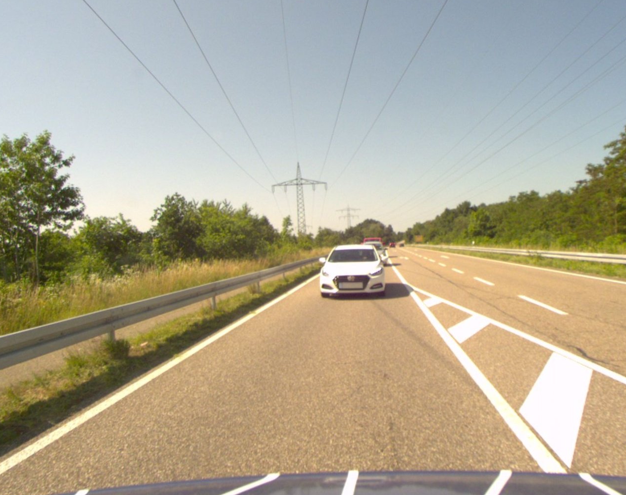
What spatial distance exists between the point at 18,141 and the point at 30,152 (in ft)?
5.00

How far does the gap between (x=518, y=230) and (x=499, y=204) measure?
20.3 m

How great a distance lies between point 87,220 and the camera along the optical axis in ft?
80.9

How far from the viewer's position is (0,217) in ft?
75.4

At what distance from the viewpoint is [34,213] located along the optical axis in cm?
2352

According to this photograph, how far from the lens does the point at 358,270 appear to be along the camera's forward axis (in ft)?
40.4

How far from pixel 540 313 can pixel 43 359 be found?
351 inches

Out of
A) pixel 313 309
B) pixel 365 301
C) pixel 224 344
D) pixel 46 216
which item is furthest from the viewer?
pixel 46 216

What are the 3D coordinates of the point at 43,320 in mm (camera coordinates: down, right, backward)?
(1493, -5402, -9783)

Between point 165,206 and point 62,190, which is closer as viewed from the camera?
point 62,190

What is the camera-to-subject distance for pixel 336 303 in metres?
12.4

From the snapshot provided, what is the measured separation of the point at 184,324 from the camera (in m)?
10.3

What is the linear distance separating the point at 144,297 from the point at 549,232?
3857 centimetres

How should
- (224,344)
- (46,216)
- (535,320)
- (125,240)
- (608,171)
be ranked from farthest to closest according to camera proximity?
1. (608,171)
2. (125,240)
3. (46,216)
4. (535,320)
5. (224,344)

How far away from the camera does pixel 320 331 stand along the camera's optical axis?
8.54m

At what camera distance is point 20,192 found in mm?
21802

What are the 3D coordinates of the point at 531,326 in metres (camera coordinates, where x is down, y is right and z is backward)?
(1.48, 4.11, -8.04)

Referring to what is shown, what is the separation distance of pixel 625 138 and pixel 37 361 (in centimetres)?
3226

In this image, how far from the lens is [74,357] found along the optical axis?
5.50 meters

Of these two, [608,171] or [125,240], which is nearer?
[125,240]

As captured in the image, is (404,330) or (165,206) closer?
(404,330)

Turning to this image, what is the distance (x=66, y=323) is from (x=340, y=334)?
20.4 ft

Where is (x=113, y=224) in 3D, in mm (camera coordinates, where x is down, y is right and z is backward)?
(-1203, -10590, -25639)
